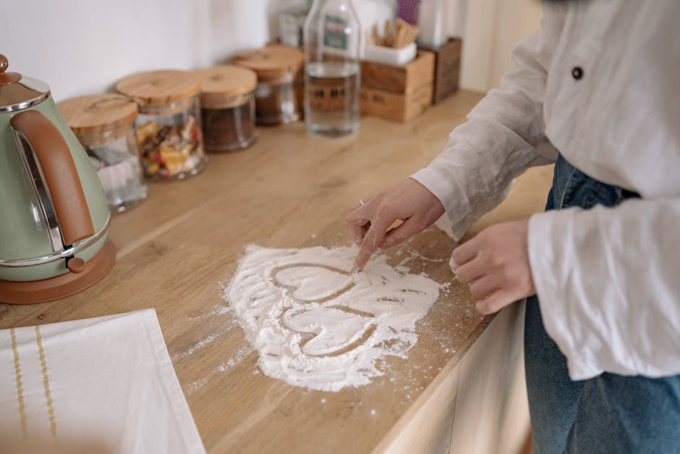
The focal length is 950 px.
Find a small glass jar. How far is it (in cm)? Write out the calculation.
Pixel: (109, 143)
Edges: (89, 95), (132, 204)
Size in the image = sqrt((132 - 89)^2 + (204 - 95)^2) = 117 px
Real size ≈ 15.8 cm
Depth = focal length * real size / size in the image = 950 * 15.8 / 117 = 128.3 cm
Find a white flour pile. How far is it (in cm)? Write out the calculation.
Pixel: (325, 313)
Edges: (226, 300), (421, 317)
Size in the image = sqrt((421 - 226)^2 + (317 - 300)^2) = 196 px
Real size ≈ 23.0 cm
Depth = focal length * real size / size in the image = 950 * 23.0 / 196 = 111.5 cm
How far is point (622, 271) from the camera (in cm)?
91.4
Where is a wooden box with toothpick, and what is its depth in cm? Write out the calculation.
Pixel: (396, 77)
Edges: (397, 21), (397, 121)
Size in the image = 121 - 21 = 100 px
Real size ≈ 16.8 cm
Depth = focal length * real size / size in the image = 950 * 16.8 / 100 = 159.6 cm
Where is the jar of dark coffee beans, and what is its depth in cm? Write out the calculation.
Pixel: (228, 107)
Edges: (226, 65), (228, 150)
Size in the image = sqrt((228 - 226)^2 + (150 - 65)^2) = 85 px
Real size ≈ 13.1 cm
Depth = focal length * real size / size in the image = 950 * 13.1 / 85 = 146.4 cm
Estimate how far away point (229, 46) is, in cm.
157.3
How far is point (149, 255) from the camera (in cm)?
121.6
